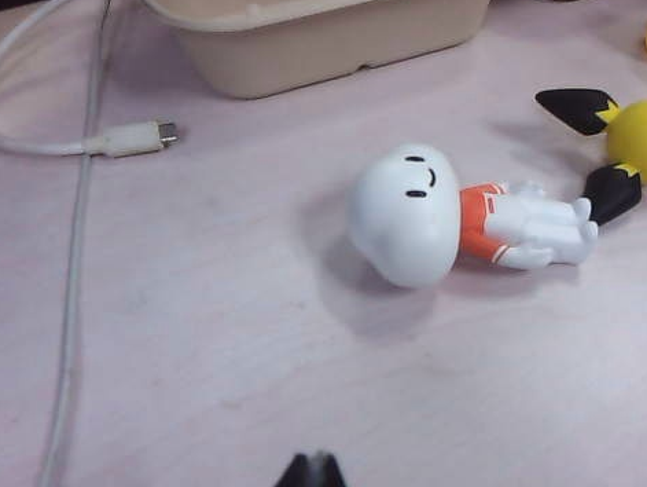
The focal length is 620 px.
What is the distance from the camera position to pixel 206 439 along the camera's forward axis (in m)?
0.190

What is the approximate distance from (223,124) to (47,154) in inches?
2.98

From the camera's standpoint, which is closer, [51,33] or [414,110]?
[414,110]

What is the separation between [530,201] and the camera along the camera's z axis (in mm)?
211

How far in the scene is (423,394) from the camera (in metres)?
0.192

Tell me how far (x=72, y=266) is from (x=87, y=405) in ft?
0.195

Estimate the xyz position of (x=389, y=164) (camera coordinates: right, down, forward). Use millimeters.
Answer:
(22, -27, 209)

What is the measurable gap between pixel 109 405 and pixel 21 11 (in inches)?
11.01

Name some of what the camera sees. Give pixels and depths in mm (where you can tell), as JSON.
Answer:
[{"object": "white cable", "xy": [131, 141]}, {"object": "white round-headed plush", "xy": [408, 215], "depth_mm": 195}]

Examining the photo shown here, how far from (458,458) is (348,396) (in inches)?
1.48

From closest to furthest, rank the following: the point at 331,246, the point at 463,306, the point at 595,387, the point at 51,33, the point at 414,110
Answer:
1. the point at 595,387
2. the point at 463,306
3. the point at 331,246
4. the point at 414,110
5. the point at 51,33

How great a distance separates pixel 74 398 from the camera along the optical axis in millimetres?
204

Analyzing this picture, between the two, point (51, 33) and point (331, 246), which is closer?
point (331, 246)

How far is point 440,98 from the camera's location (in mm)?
290

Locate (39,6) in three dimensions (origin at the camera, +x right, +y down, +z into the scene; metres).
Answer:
(-0.168, -0.141, 0.385)

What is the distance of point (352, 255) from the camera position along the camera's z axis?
0.759ft

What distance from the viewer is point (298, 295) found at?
0.222 metres

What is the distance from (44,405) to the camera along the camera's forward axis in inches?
7.99
